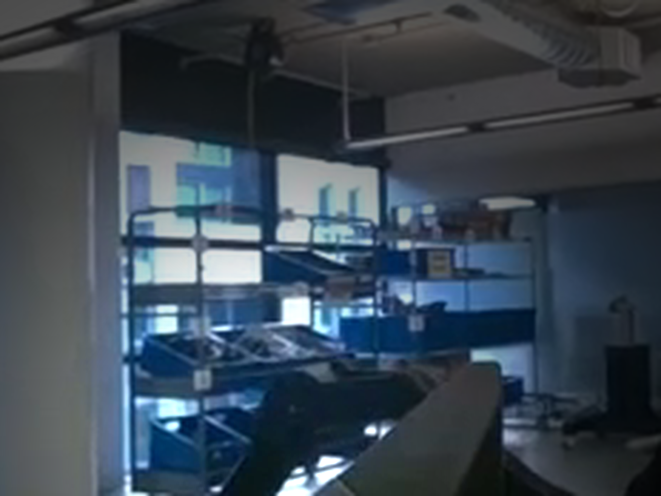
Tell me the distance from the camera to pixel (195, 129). ~561 cm.
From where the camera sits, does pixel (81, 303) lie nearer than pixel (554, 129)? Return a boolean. True
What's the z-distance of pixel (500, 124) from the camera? ~560 cm.
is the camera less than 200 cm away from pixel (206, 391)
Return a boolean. False
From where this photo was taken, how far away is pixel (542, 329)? ~531 cm.
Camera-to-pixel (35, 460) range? ~447 cm.
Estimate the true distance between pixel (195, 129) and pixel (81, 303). ~144 cm.
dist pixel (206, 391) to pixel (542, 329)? ~190 cm.
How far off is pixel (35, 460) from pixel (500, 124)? ~310 cm.
